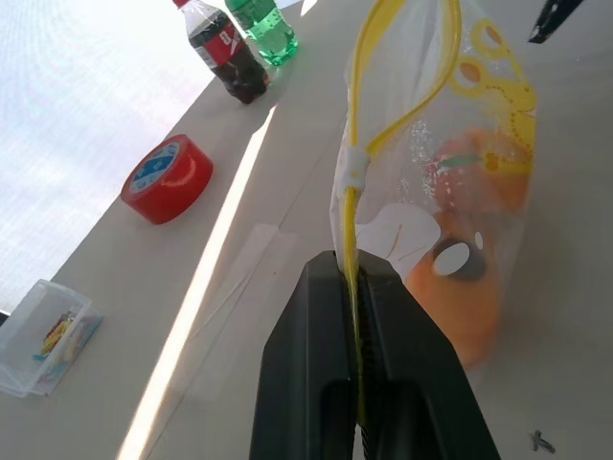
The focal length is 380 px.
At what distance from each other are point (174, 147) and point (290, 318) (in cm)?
44.8

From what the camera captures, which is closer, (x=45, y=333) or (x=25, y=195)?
(x=45, y=333)

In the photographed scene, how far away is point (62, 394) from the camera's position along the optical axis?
14.01 inches

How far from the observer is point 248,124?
1.662 ft

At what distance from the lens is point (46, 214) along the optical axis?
0.69m

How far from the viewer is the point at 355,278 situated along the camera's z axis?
0.255 ft

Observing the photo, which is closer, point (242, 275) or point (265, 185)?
point (242, 275)

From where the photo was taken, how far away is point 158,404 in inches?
10.93

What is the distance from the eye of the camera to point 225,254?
349 mm

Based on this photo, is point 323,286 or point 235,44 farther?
point 235,44

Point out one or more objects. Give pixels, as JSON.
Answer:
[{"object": "clear plastic bag", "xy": [450, 173]}]

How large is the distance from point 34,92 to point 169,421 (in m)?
0.66

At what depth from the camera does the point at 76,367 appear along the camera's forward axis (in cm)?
37.1

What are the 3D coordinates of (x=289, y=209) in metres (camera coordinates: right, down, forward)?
(-0.013, -0.020, 0.335)

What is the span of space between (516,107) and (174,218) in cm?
38.3

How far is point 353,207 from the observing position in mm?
82

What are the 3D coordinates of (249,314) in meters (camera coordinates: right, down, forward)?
(-0.041, 0.061, 0.283)
